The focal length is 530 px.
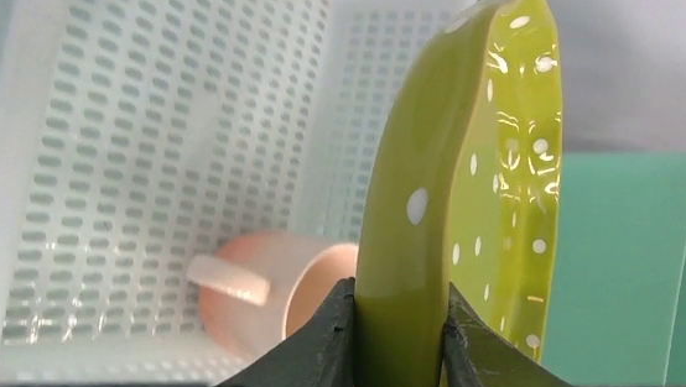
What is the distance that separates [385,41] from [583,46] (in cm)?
27.1

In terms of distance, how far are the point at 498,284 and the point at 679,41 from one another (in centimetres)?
42.8

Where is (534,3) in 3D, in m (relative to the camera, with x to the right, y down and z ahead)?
(0.062, -0.062, 0.170)

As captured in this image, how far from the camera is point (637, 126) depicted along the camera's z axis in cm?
61.3

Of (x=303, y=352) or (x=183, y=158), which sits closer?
(x=303, y=352)

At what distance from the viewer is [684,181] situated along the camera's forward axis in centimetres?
32.0

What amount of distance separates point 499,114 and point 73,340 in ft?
0.826

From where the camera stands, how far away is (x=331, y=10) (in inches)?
16.86

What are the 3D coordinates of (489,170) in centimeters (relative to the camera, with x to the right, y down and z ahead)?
(5.7, -0.9, 20.1)

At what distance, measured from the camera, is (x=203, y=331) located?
1.179 ft

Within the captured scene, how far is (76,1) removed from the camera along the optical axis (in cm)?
28.9

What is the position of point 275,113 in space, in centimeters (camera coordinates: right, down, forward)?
(-4.6, -5.7, 39.3)

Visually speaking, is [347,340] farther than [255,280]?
No

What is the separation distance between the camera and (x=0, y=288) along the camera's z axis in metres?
0.180

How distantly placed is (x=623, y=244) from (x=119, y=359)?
316 millimetres

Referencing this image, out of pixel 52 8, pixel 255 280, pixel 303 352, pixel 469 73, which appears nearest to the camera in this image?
pixel 303 352

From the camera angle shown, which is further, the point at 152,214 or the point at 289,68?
the point at 289,68

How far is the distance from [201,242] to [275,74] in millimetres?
129

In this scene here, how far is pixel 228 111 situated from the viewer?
0.362m

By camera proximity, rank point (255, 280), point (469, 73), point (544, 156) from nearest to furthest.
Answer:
point (469, 73), point (544, 156), point (255, 280)

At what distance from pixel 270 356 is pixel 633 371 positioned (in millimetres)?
283

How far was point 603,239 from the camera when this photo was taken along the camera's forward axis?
333 millimetres

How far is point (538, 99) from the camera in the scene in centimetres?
20.7
